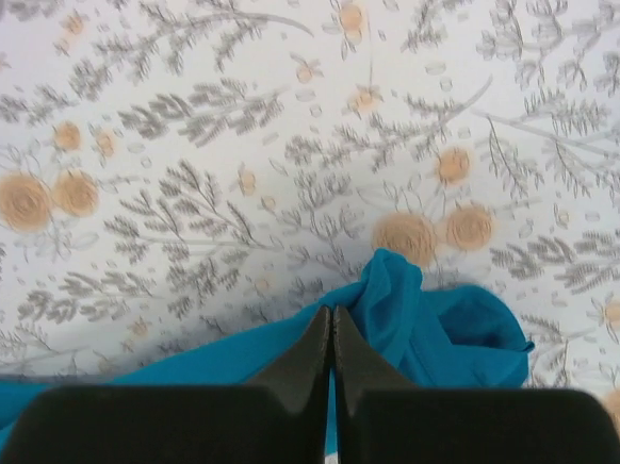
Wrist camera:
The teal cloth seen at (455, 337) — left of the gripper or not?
no
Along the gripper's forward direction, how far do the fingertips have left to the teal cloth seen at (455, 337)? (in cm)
4.1 centimetres
